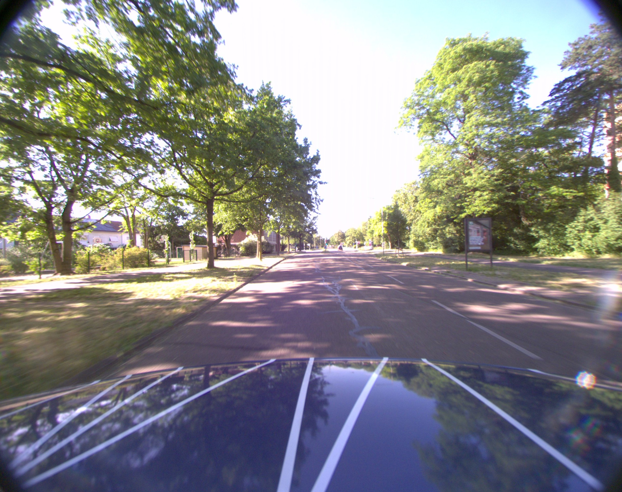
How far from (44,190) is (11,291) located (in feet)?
34.1

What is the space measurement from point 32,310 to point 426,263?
66.0 ft

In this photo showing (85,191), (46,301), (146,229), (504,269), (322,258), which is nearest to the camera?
(46,301)

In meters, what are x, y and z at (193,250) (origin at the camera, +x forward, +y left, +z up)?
(28.24, 15.41, -0.22)

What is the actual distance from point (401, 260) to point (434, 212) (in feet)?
46.9

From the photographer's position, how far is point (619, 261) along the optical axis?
13.7m

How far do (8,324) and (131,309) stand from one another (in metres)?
2.12

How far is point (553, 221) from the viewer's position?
18424 mm

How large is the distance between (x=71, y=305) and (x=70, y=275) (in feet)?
39.2

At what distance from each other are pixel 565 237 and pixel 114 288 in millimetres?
30317

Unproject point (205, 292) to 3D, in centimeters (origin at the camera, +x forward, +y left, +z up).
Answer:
(828, 405, -166)

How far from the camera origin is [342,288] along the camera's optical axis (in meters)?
8.33

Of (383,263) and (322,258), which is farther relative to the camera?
(322,258)

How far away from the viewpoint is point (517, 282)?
920 centimetres

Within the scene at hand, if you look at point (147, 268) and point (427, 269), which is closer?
point (427, 269)

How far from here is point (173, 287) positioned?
922cm

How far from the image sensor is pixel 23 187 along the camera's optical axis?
50.0ft

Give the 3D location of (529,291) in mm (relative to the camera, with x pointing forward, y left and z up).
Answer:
(7683, -7638, -1500)

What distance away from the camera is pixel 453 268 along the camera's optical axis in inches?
558

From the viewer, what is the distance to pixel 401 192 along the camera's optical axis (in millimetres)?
60935

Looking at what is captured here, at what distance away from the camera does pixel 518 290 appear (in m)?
7.95

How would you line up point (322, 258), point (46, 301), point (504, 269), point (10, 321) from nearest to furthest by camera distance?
point (10, 321), point (46, 301), point (504, 269), point (322, 258)

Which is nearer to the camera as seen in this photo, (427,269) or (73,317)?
(73,317)
